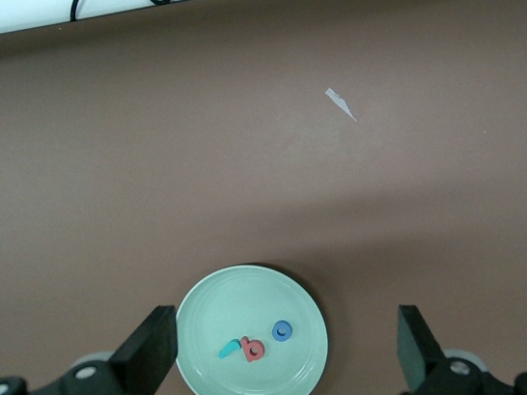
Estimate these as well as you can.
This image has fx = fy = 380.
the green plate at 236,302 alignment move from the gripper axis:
left 88 millimetres, then down 136 millimetres
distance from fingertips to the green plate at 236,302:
352 millimetres
